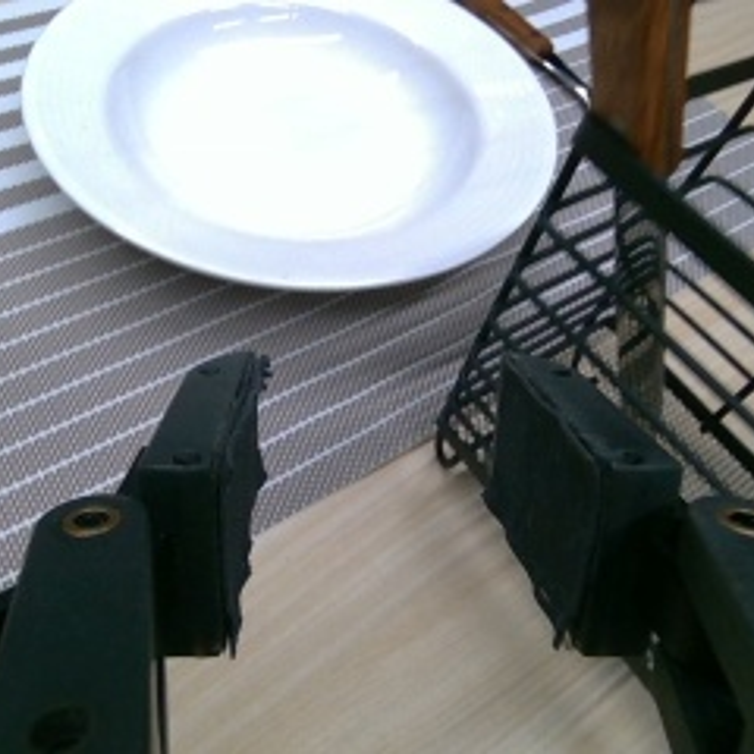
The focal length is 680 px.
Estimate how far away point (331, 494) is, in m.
0.218
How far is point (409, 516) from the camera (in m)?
0.217
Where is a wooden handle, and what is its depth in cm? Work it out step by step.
Location: (639, 32)
Opposite edges: (595, 87), (683, 87)
Size in the image = 683 - 595 = 88 px
Real size ≈ 1.4 cm
Distance from the camera = focal length × real size / size in the image = 680 × 1.4 / 88 = 10.8 cm
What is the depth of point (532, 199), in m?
0.251
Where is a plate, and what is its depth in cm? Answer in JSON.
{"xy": [303, 142], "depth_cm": 29.6}
